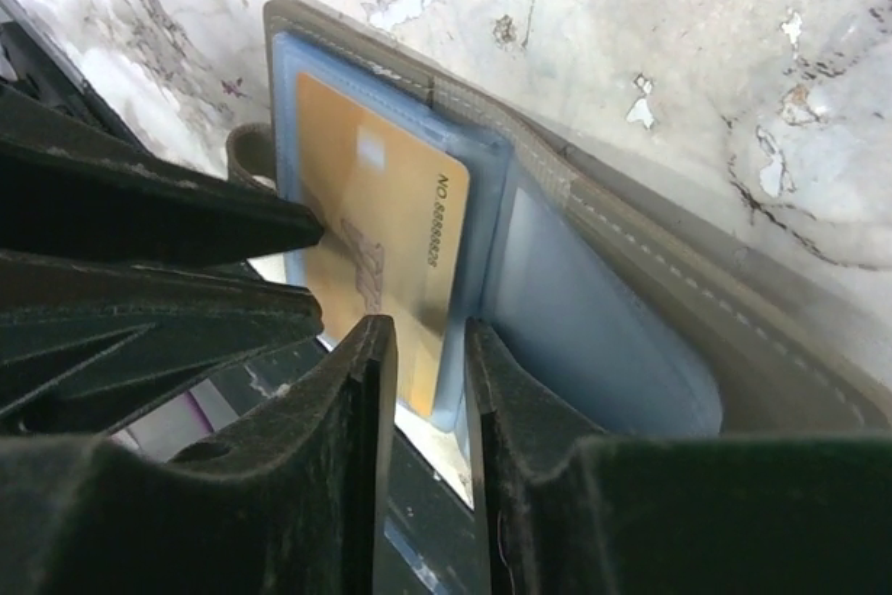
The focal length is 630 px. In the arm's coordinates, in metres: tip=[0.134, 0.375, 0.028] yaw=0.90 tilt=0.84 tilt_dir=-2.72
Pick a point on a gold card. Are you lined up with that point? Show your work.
Gold card: at (385, 185)
Spot straight below the gripper: (434, 326)
Offset right in the picture ≈ -0.014 m
Offset up in the picture ≈ 0.032 m
Picture right, in the arm's axes = (cos(yaw), sin(yaw)) = (cos(0.90), sin(0.90)) = (0.622, 0.783)
Picture up, in the arm's axes = (-sin(yaw), cos(yaw)) = (-0.783, 0.622)
Move = offset right × picture right + offset up × picture up = -0.014 × (0.622, 0.783) + 0.032 × (-0.783, 0.622) = (-0.034, 0.009) m
New position = tip + move = (0.134, 0.375) + (-0.034, 0.009) = (0.100, 0.384) m
Length of the move = √((-0.034)² + 0.009²) = 0.035 m
Lined up (within 0.02 m)? 0.035 ≥ 0.02, so no
